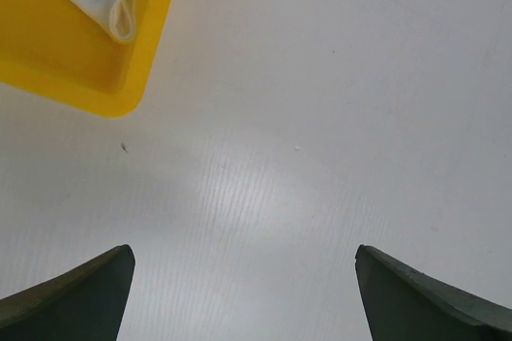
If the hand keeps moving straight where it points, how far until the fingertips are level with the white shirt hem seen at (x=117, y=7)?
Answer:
14.9 centimeters
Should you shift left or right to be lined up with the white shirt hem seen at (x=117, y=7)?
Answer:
left
